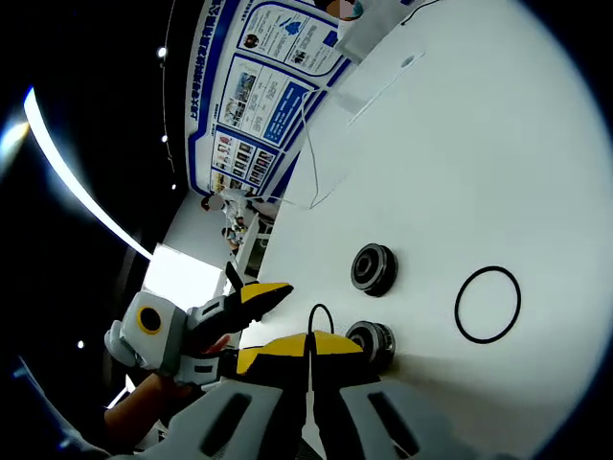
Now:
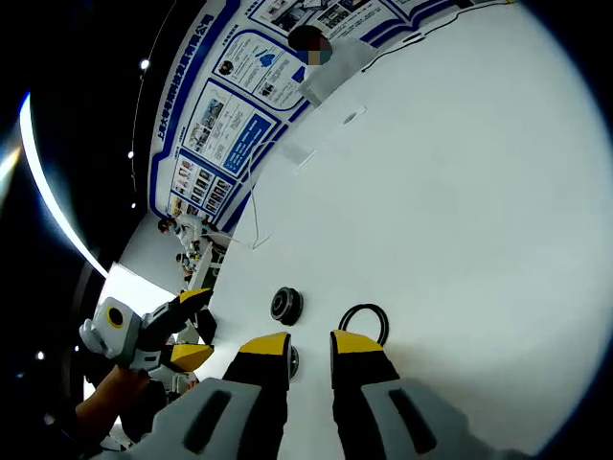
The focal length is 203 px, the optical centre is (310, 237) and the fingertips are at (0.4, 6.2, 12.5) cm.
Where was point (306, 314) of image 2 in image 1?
[403, 280]
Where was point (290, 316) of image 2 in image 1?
[383, 284]
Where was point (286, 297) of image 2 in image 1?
[378, 257]
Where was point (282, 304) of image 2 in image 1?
[371, 267]
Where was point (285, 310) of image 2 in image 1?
[378, 274]
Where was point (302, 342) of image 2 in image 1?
[398, 318]
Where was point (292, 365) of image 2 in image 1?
[388, 350]
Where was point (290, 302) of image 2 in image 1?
[384, 264]
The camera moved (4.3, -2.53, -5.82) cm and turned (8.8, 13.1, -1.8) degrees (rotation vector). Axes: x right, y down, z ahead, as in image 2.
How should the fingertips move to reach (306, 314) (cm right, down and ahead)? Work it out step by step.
In image 1: (403, 280)
Lens distortion: too large to triangulate
Depth ~ 20.5 cm
Right of the camera ~ -0.4 cm
Down from the camera ~ 8.2 cm
From the fingertips = (right, down, depth) - fingertips = (-0.4, 8.2, 20.5) - (0.4, 6.2, 12.5) = (-0.8, 2.0, 8.0) cm
Is that point where the fingertips would close? no
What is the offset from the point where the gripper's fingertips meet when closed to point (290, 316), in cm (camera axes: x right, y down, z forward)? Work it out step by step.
In image 1: (383, 284)
Lens distortion: too large to triangulate
Depth ~ 21.0 cm
Right of the camera ~ -2.2 cm
Down from the camera ~ 8.7 cm
From the fingertips = (right, down, depth) - fingertips = (-2.2, 8.7, 21.0) - (0.4, 6.2, 12.5) = (-2.6, 2.5, 8.5) cm
Is that point where the fingertips would close? no
